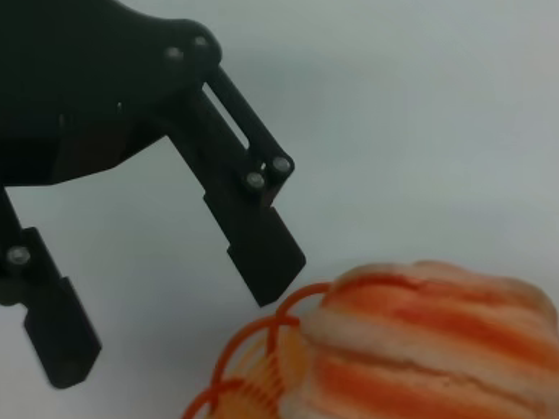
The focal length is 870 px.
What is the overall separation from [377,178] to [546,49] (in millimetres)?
100

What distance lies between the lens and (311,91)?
37.3cm

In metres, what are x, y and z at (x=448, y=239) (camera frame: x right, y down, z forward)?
(0.063, 0.011, 0.331)

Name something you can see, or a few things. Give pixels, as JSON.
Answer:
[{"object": "bread", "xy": [435, 385]}]

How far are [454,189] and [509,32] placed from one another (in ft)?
0.292

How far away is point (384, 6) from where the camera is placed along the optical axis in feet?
1.309

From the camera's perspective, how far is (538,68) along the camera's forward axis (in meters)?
0.375

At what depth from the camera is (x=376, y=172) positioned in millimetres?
349

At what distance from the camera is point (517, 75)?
0.373m

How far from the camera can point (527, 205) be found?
1.110ft

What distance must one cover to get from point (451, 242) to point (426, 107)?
0.065 meters

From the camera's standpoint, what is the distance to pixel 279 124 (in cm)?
36.3

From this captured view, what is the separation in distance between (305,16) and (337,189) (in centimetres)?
9.7

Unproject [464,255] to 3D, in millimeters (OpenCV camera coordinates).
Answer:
(67, 16, 327)

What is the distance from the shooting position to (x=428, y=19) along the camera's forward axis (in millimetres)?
393
